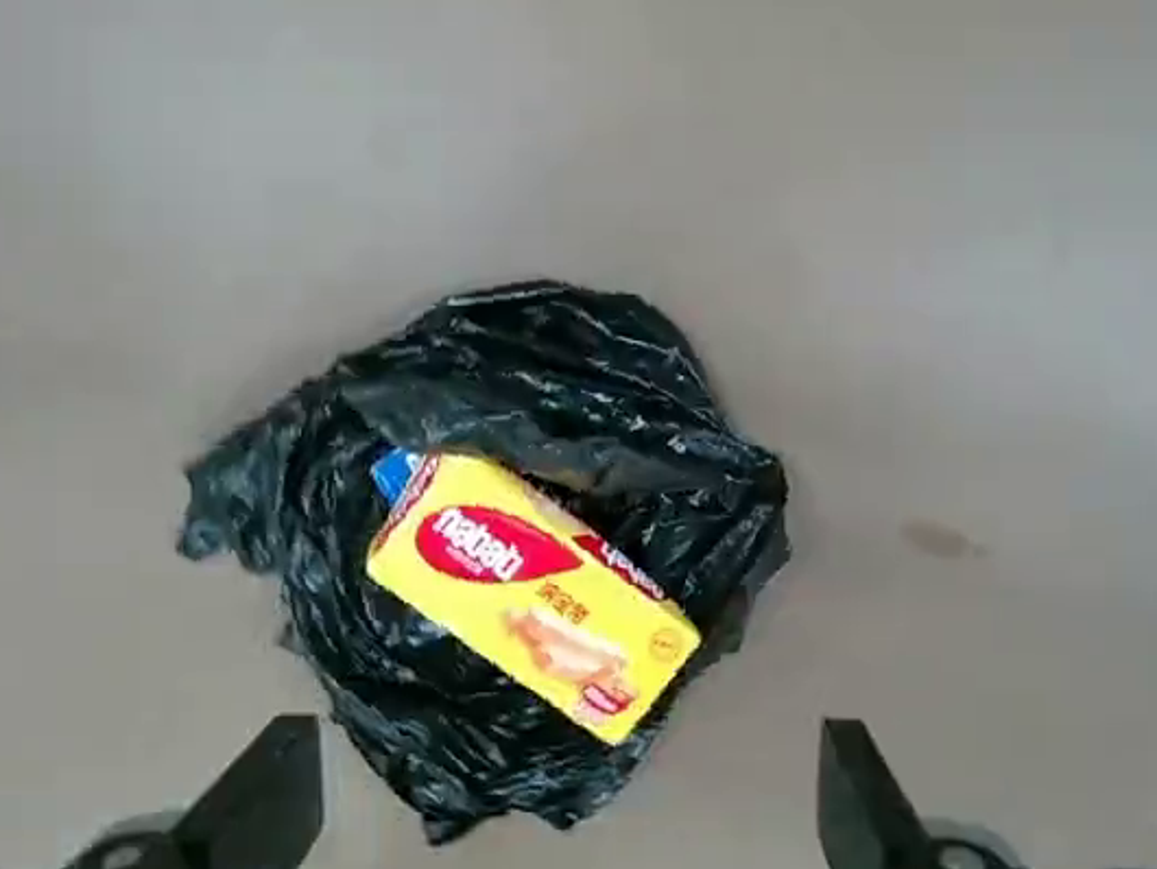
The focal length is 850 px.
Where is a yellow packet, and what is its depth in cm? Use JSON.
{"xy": [540, 601], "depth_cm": 53.3}
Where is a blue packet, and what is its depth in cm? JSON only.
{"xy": [391, 470], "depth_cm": 54.1}
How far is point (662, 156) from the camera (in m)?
0.56
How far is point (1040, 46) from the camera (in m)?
0.55
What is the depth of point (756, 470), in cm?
57.2
